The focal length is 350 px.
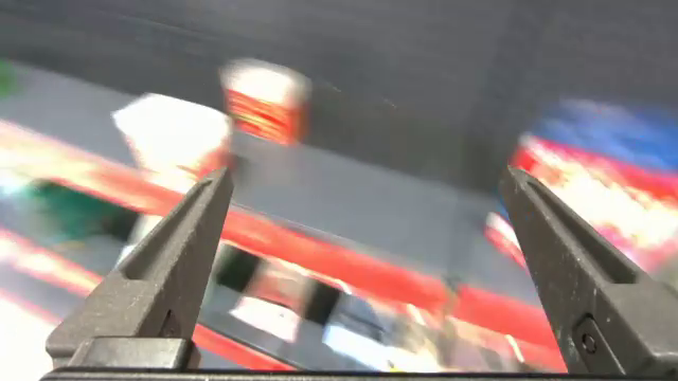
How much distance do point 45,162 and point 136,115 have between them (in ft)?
0.610

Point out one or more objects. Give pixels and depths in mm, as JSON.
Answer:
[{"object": "pouch", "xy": [604, 180], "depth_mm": 268}, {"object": "containers", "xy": [175, 132], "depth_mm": 345}]

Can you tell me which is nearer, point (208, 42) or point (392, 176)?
point (392, 176)

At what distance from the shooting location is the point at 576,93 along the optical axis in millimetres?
464

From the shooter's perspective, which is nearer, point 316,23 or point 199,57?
point 316,23

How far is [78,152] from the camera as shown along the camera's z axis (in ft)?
1.474

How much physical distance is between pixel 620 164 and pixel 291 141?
0.354m

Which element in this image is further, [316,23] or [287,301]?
[287,301]

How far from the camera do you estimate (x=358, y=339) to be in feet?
2.200

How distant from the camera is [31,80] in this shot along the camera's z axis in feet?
1.878

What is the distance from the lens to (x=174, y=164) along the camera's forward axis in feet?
1.146

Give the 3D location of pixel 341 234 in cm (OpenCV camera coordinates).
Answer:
(0.3, 4.5, 36.3)

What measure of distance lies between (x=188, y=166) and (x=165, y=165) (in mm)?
27

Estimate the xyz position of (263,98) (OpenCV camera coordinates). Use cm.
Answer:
(-9.2, -11.4, 42.9)

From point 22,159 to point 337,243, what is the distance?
0.421 m

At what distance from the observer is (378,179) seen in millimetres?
435

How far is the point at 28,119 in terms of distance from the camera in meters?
0.495

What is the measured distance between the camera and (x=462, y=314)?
0.328 metres
